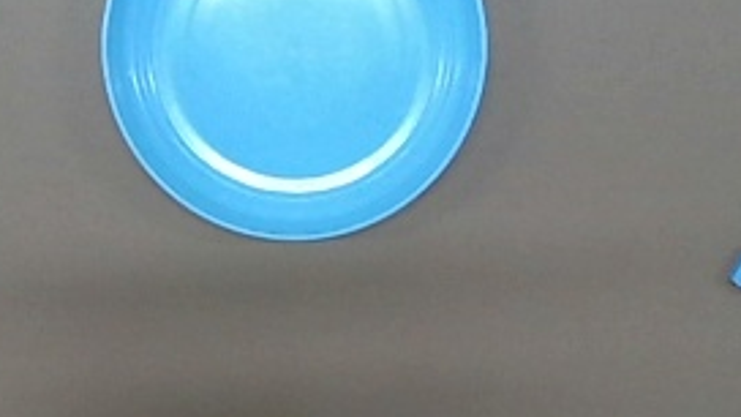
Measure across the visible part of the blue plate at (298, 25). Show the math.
Actual size ≈ 19.6 cm
Edges: (104, 46), (486, 46)
Size in pixels = 486 - 104 = 382 px
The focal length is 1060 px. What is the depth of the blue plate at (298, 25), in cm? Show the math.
Distance from the camera = focal length * actual size / size in pixels = 1060 * 19.6 / 382 = 54.4 cm
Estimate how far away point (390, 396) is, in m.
0.59
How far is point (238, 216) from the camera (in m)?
0.56
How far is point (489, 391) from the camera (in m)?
0.59
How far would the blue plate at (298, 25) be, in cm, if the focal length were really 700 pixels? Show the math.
Distance from the camera = focal length * actual size / size in pixels = 700 * 19.6 / 382 = 35.9 cm
